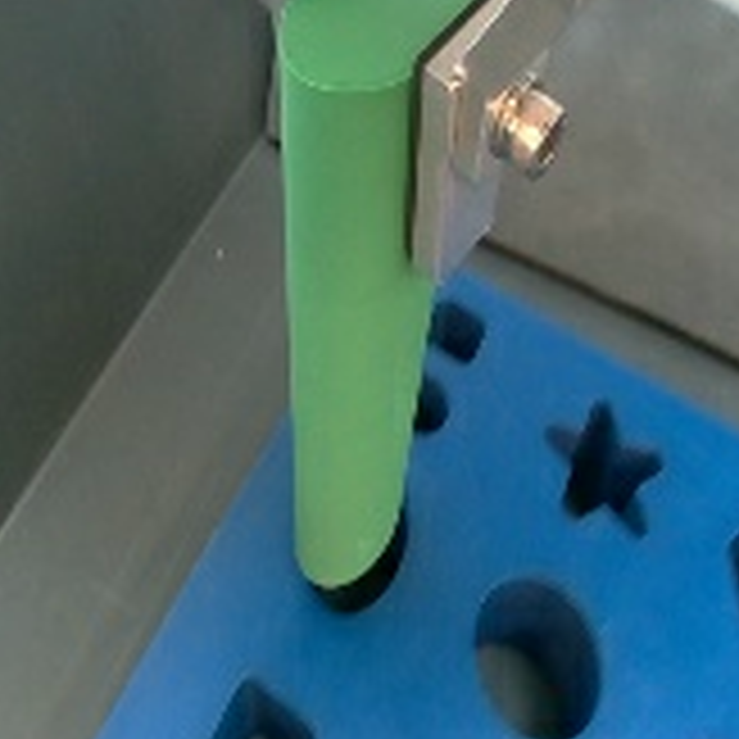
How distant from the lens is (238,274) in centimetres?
37.0

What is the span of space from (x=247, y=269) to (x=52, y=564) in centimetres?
14.5

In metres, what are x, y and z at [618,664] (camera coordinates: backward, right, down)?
(-0.240, 0.082, 0.073)

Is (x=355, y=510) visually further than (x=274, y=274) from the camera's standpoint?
No

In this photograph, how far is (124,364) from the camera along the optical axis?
1.110ft

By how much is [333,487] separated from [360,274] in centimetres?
5.9

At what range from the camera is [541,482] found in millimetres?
270

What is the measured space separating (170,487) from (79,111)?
0.13 meters

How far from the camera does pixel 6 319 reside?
28.2cm

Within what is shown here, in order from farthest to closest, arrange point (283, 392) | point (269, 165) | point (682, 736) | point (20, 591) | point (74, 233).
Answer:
point (269, 165) → point (283, 392) → point (74, 233) → point (20, 591) → point (682, 736)

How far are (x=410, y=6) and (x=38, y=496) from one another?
0.837ft

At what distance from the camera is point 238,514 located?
25.4 cm

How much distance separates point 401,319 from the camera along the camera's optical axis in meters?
0.15

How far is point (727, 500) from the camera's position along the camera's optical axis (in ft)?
0.89

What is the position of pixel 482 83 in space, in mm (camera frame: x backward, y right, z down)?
(-107, 17, -33)

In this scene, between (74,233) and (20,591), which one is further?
(74,233)

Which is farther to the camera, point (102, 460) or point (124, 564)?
point (102, 460)

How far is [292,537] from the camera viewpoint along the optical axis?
0.25 metres

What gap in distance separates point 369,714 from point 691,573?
0.399 ft

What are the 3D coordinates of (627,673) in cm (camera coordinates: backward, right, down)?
(-23.9, 8.5, 7.5)

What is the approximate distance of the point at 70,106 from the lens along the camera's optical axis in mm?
291

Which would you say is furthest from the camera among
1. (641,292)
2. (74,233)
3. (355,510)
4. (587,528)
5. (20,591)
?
(641,292)

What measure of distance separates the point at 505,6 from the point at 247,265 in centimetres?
28.0
